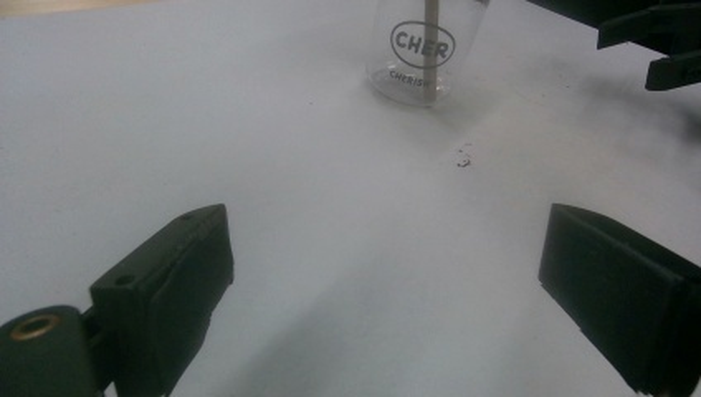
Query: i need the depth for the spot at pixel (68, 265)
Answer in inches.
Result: Its depth is about 5.8 inches.
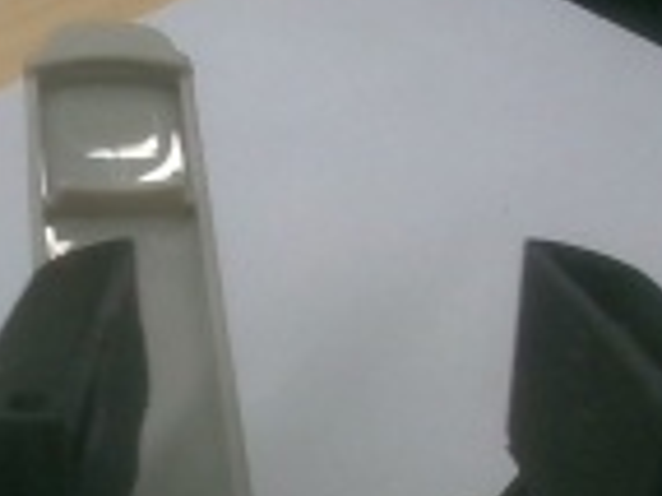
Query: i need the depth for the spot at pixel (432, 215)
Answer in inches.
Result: Its depth is about 13.3 inches.
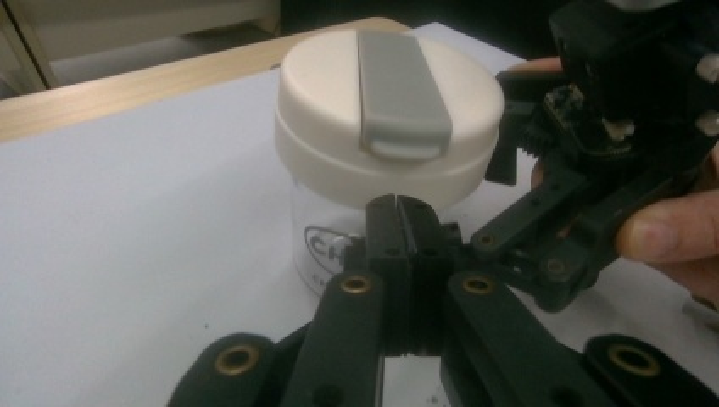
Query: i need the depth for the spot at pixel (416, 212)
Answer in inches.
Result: Its depth is about 3.8 inches.
